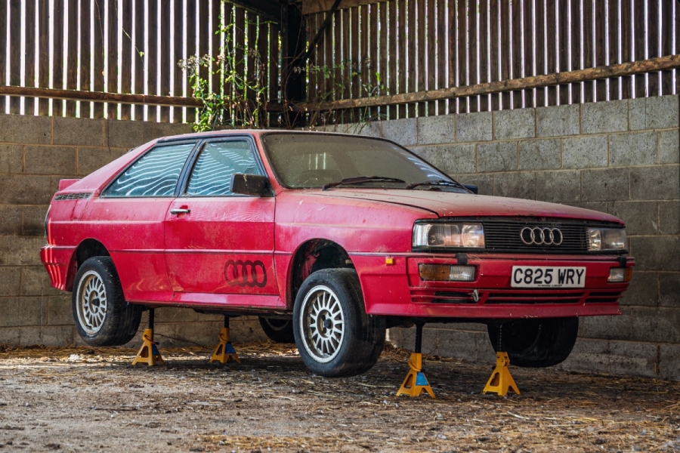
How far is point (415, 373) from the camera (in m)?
10.160
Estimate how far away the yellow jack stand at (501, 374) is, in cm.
1053.7
